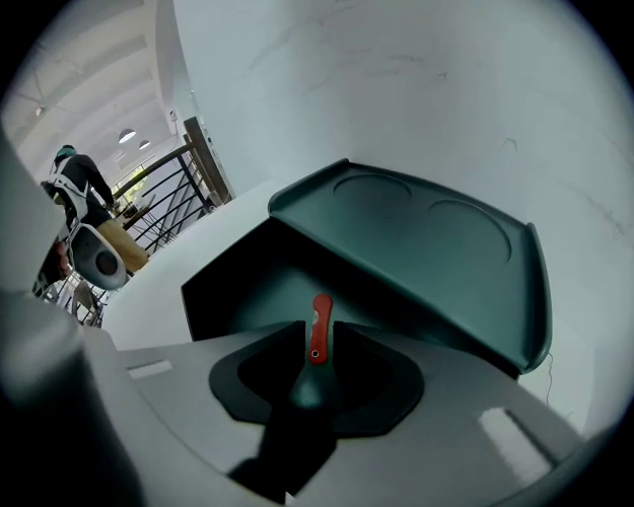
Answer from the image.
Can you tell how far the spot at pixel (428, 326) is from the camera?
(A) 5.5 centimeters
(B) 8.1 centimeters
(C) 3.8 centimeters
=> B
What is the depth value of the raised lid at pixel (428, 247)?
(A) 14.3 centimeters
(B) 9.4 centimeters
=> B
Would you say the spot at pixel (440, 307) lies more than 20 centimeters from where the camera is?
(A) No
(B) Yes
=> A
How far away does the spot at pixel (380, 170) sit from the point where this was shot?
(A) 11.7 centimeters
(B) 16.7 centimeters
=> B
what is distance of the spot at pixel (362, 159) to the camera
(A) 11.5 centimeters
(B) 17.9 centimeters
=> B
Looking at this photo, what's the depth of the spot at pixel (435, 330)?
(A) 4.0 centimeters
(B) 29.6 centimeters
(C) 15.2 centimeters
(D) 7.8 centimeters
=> D
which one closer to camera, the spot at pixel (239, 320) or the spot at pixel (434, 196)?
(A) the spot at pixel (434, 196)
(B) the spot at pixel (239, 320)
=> A
